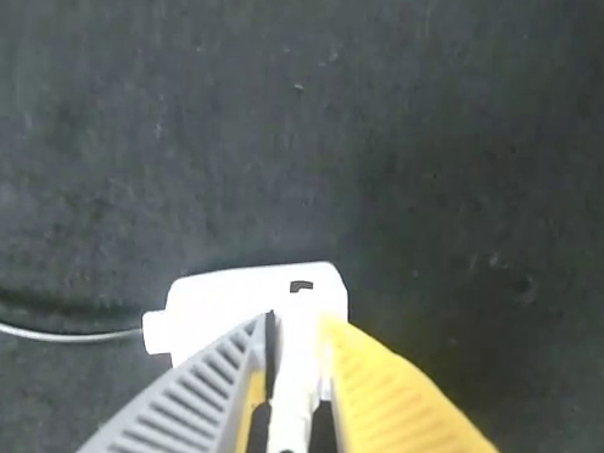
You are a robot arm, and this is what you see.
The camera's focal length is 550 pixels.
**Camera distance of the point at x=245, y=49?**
around 14.6 cm

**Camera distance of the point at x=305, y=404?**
around 11.3 cm

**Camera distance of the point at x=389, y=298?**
around 17.1 cm

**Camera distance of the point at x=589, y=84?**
around 15.8 cm

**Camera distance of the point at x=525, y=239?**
around 17.0 cm

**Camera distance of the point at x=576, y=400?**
around 18.9 cm

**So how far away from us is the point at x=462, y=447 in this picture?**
around 8.6 cm

